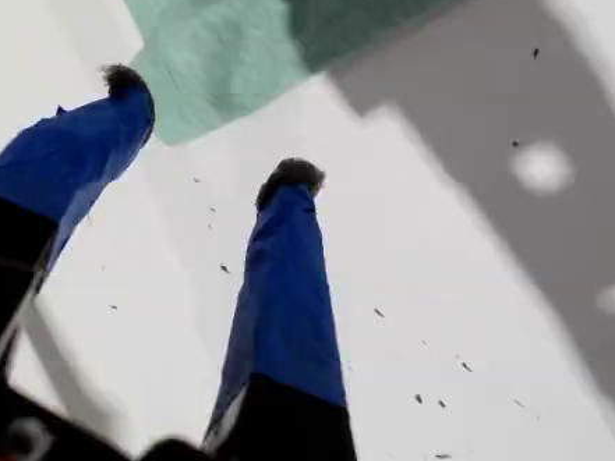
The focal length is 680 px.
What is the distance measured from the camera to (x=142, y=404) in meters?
0.365

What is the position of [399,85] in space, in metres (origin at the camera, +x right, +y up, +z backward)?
(0.028, 0.045, -0.213)

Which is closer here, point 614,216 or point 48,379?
point 614,216

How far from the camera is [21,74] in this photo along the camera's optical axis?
0.293 meters

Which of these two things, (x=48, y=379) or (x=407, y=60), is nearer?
(x=407, y=60)

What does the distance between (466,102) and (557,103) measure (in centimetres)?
2.5

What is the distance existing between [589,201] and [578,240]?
0.013 metres

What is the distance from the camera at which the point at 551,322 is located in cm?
22.4

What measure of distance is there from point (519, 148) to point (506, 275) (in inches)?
1.70

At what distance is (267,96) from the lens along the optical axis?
238 millimetres

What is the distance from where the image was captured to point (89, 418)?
1.309 ft

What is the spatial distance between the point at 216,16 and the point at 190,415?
8.12 inches

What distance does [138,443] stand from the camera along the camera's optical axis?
38.3cm

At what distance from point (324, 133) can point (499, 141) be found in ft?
0.189

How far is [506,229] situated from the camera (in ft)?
0.714

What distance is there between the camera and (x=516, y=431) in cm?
25.0

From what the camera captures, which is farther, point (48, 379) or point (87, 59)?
point (48, 379)

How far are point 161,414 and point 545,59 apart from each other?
26.4 cm

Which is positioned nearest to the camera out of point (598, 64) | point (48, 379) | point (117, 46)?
point (598, 64)

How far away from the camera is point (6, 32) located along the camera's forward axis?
0.287 metres

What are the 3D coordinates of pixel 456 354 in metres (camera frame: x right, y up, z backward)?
(0.053, -0.044, -0.248)

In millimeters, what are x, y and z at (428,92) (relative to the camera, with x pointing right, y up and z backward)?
(36, 42, -210)

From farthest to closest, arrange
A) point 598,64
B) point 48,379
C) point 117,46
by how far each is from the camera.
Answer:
point 48,379 → point 117,46 → point 598,64
